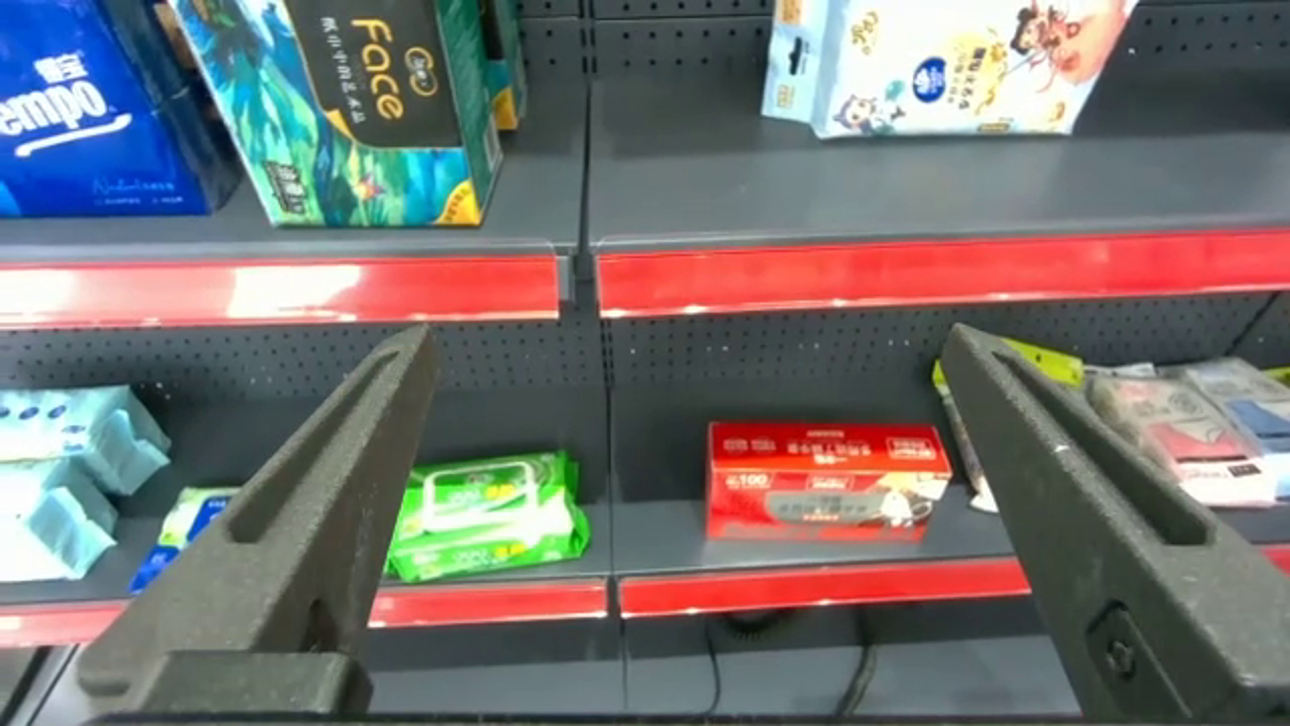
Q1. Camera distance of the red box?
a. 65.9 cm b. 44.1 cm
A1. a.

Q2. Estimate the physical length of the red box from the picture.
a. 39.3 cm b. 24.0 cm c. 9.0 cm d. 14.7 cm
A2. b.

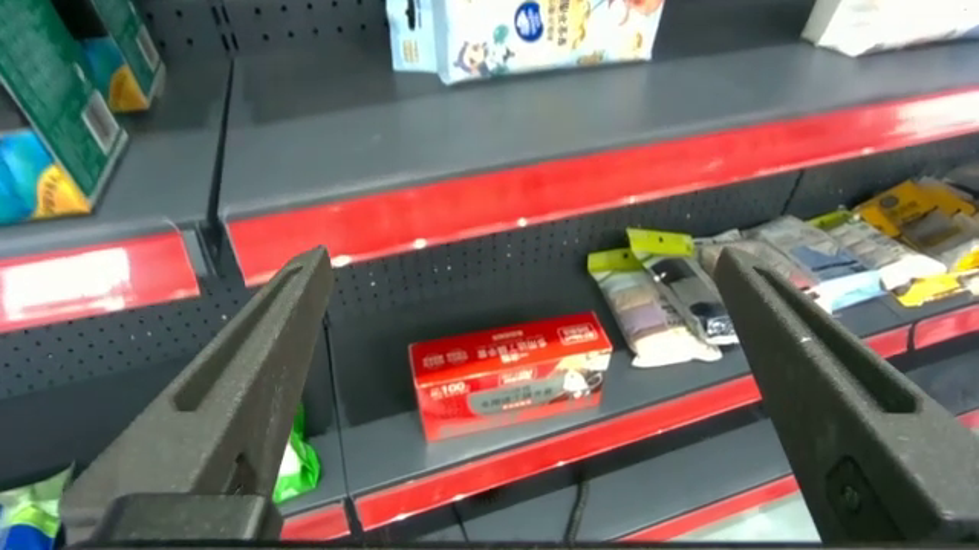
Q3. Camera distance of the red box?
a. 37.4 cm b. 58.5 cm c. 91.3 cm d. 142.5 cm
A3. b.

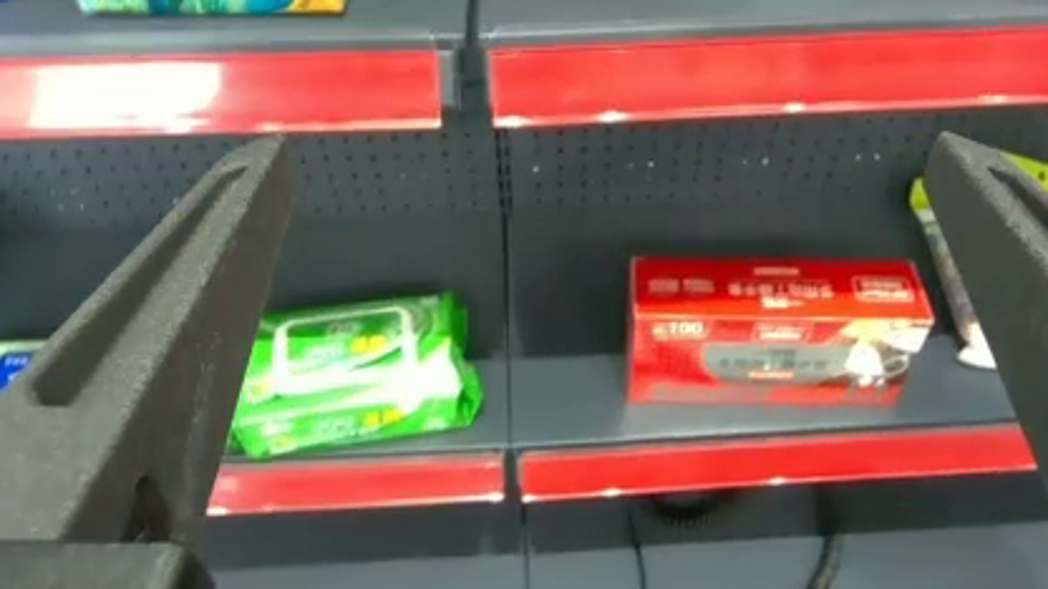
Q4. Camera distance of the red box?
a. 19.3 cm b. 65.9 cm c. 35.7 cm
A4. b.

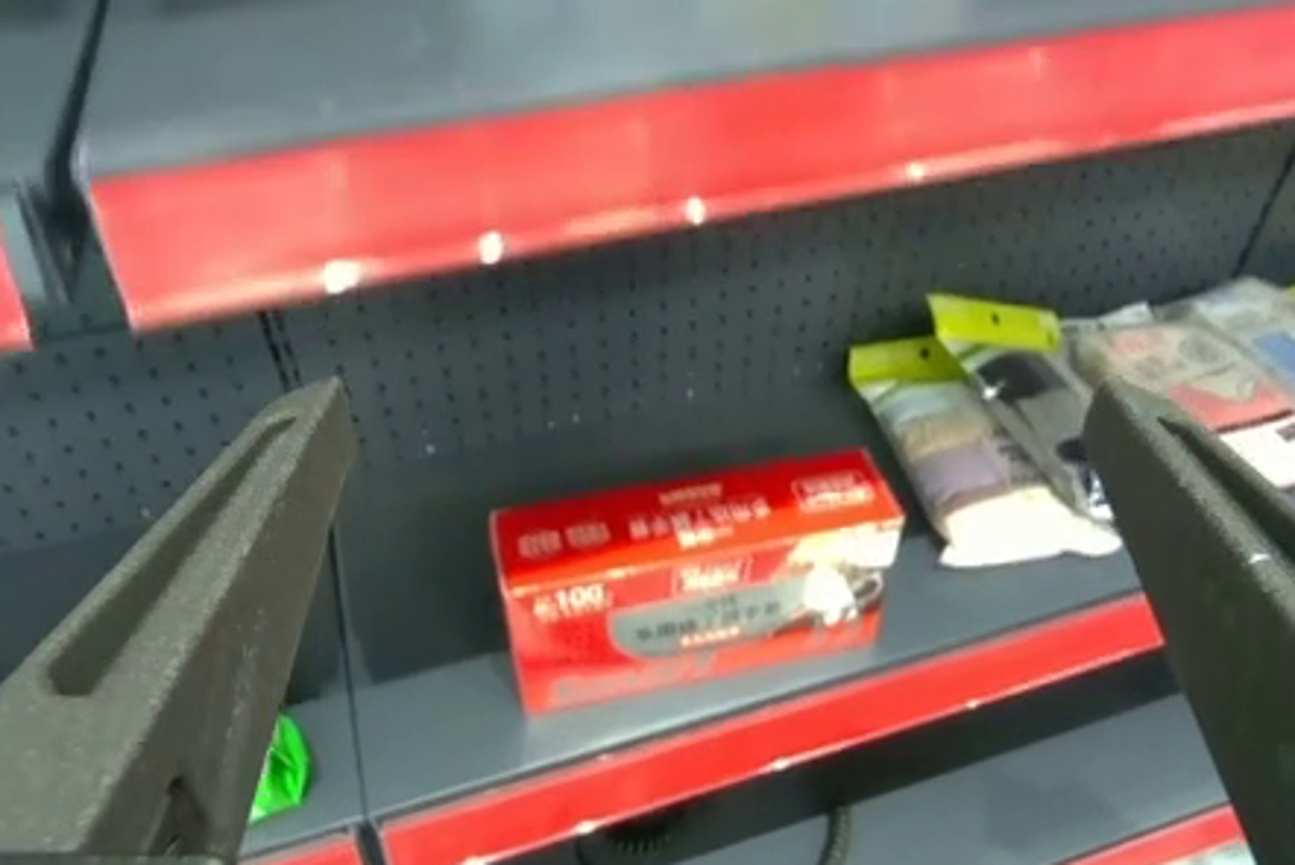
Q5. Camera distance of the red box?
a. 26.4 cm b. 55.9 cm c. 250.1 cm d. 118.2 cm
A5. b.

